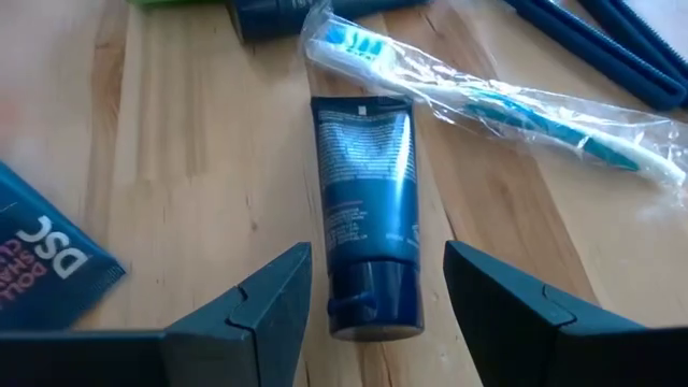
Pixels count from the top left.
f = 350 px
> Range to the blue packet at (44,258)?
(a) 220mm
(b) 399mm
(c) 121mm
c
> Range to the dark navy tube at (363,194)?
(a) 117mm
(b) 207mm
a
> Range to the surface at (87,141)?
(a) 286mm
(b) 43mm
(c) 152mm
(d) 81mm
c
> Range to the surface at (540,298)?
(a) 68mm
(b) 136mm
a
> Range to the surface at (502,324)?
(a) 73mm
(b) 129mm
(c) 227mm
a
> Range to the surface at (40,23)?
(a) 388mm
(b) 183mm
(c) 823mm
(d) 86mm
b
